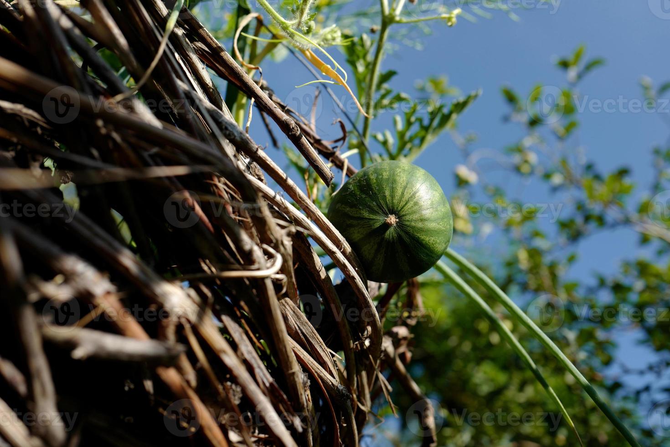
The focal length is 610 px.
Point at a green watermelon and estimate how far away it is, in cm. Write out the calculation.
Position in the image: (393, 220)
Edges: (356, 174), (432, 265)
Size in pixels = √((432 − 356)² + (265 − 174)²) = 119 px
True size ≈ 9.2 cm
Distance from the camera = focal length × true size ÷ size in pixels = 610 × 9.2 ÷ 119 = 47.2 cm
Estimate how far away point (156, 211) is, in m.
0.378
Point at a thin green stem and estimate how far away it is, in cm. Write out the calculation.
Position in the image: (423, 18)
Edges: (396, 22), (448, 16)
Size in pixels = √((448 − 396)² + (22 − 16)²) = 52 px
True size ≈ 4.9 cm
Distance from the camera = focal length × true size ÷ size in pixels = 610 × 4.9 ÷ 52 = 57.5 cm
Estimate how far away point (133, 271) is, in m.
0.326
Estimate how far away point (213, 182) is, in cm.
37.6
